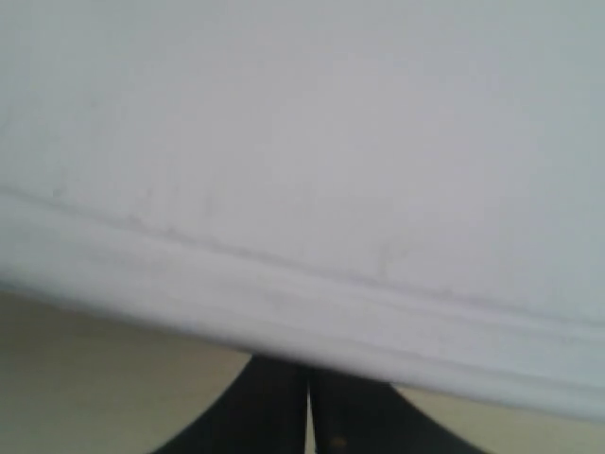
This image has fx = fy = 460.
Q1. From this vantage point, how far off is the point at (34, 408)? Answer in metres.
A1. Maybe 0.144 metres.

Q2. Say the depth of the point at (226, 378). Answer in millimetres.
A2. It's 139 millimetres away.

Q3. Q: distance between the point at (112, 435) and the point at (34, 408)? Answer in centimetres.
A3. About 2.6 centimetres.

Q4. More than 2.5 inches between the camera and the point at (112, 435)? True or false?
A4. true

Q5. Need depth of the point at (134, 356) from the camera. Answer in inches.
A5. Estimated at 5.6 inches.

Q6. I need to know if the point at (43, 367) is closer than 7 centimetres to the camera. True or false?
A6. false

